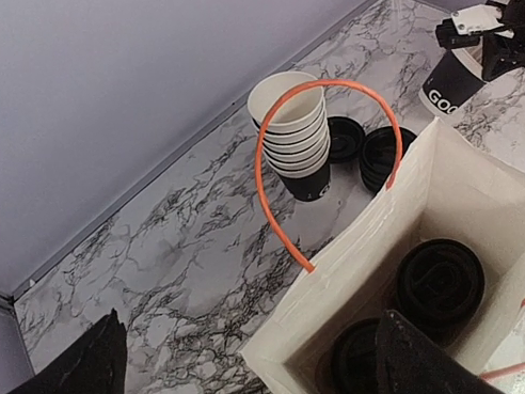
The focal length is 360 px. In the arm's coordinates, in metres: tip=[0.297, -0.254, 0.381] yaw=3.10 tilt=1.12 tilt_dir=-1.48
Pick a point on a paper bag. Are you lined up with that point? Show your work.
Paper bag: at (457, 193)
Going straight down, the gripper lands at: (326, 370)
Error right in the picture ≈ 0.133 m
Error up in the picture ≈ 0.119 m
Picture right, in the arm's axes = (cos(yaw), sin(yaw)) = (cos(3.10), sin(3.10)) = (-0.999, 0.042)
Picture up, in the arm's axes = (-sin(yaw), cos(yaw)) = (-0.042, -0.999)
Move = error right · picture right + error up · picture up = 0.133 · (-0.999, 0.042) + 0.119 · (-0.042, -0.999) = (-0.138, -0.113) m
Target = tip + move = (0.297, -0.254) + (-0.138, -0.113) = (0.159, -0.367) m
Length of the move = √((-0.138)² + (-0.113)²) = 0.178 m
Lined up (within 0.02 m)? 0.178 ≥ 0.02, so no
